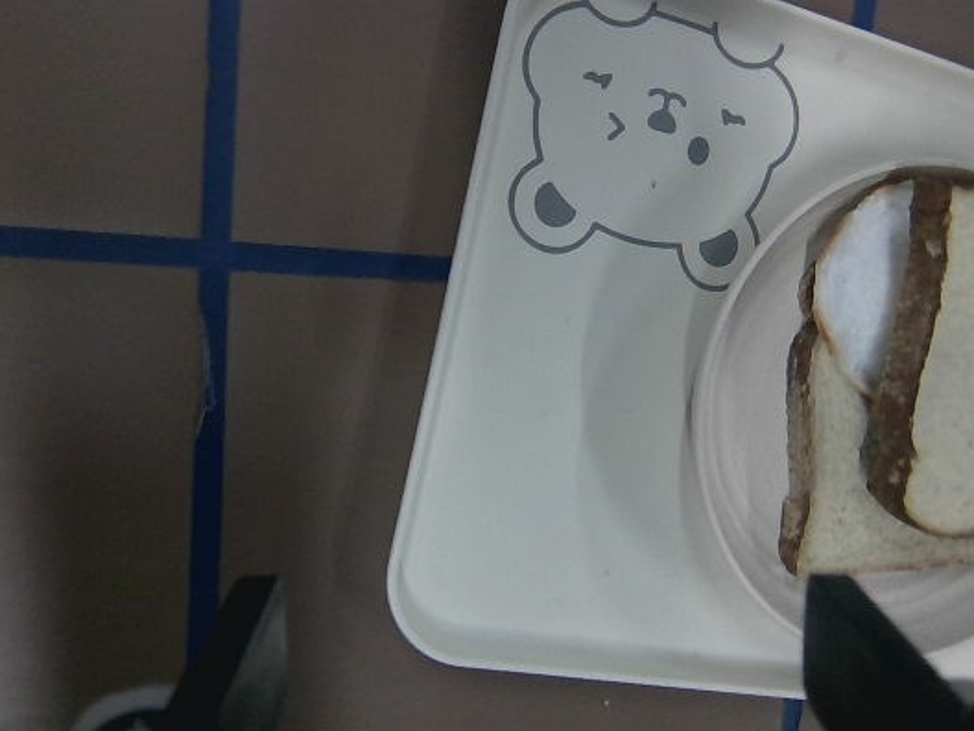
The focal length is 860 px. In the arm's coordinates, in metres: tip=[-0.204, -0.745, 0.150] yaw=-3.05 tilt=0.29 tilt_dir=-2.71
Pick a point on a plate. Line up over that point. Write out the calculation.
Plate: pixel (947, 606)
Going straight down, the gripper lands at: (395, 446)
Offset right in the picture ≈ 0.239 m
Offset up in the picture ≈ -0.088 m
Picture right, in the arm's axes = (cos(yaw), sin(yaw)) = (cos(-3.05), sin(-3.05)) = (-0.996, -0.091)
Picture up, in the arm's axes = (-sin(yaw), cos(yaw)) = (0.091, -0.996)
Move = offset right × picture right + offset up × picture up = 0.239 × (-0.996, -0.091) + (-0.088) × (0.091, -0.996) = (-0.246, 0.066) m
Target = tip + move = (-0.204, -0.745) + (-0.246, 0.066) = (-0.450, -0.679) m
Distance to move = √((-0.246)² + 0.066²) = 0.255 m
Lined up before moving (within 0.02 m)? 0.255 ≥ 0.02, so no
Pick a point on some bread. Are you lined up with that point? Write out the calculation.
Bread: pixel (958, 453)
Going straight down, the gripper lands at: (395, 446)
Offset right in the picture ≈ 0.205 m
Offset up in the picture ≈ -0.011 m
Picture right, in the arm's axes = (cos(yaw), sin(yaw)) = (cos(-3.05), sin(-3.05)) = (-0.996, -0.091)
Picture up, in the arm's axes = (-sin(yaw), cos(yaw)) = (0.091, -0.996)
Move = offset right × picture right + offset up × picture up = 0.205 × (-0.996, -0.091) + (-0.011) × (0.091, -0.996) = (-0.205, -0.008) m
Target = tip + move = (-0.204, -0.745) + (-0.205, -0.008) = (-0.409, -0.753) m
Distance to move = √((-0.205)² + (-0.008)²) = 0.205 m
Lined up (within 0.02 m)? 0.205 ≥ 0.02, so no
